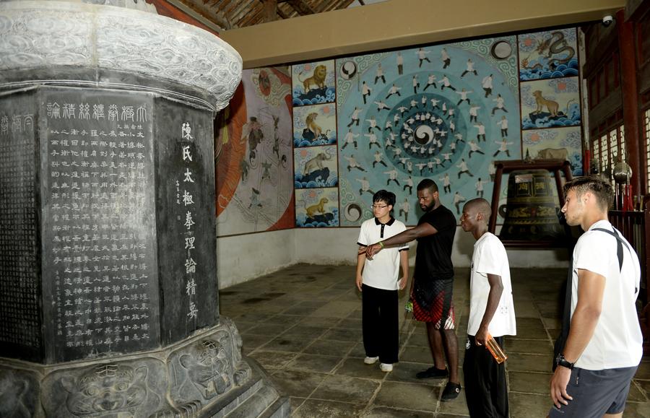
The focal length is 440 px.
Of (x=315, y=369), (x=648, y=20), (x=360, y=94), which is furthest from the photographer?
(x=360, y=94)

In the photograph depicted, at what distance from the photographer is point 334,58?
948 centimetres

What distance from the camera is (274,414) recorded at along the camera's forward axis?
240 centimetres

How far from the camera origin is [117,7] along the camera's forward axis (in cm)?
189

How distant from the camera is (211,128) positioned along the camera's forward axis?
8.12 feet

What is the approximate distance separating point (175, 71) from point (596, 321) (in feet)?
6.64

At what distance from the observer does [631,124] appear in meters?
5.37

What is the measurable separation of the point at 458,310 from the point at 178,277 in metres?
3.94

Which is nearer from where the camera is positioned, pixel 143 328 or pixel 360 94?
pixel 143 328

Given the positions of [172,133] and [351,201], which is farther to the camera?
[351,201]

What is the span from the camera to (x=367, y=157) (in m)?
9.23

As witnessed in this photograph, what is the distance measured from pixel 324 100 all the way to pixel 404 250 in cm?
669

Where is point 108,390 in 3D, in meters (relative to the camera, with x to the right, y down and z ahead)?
(-0.92, 0.77, 1.87)

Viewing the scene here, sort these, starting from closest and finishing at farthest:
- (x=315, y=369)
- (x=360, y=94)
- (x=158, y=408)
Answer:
(x=158, y=408)
(x=315, y=369)
(x=360, y=94)

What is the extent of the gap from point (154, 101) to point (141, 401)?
4.45 feet

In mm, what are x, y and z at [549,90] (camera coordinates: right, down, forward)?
(4183, -2209, 8203)

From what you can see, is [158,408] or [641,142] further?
[641,142]

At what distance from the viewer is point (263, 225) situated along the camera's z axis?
852 centimetres

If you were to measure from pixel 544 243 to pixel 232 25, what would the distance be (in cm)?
601

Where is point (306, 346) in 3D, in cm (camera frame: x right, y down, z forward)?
(-17, 129, 412)

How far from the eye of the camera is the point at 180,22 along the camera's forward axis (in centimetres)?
208

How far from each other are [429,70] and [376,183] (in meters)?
2.50

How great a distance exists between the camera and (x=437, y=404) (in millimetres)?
2812
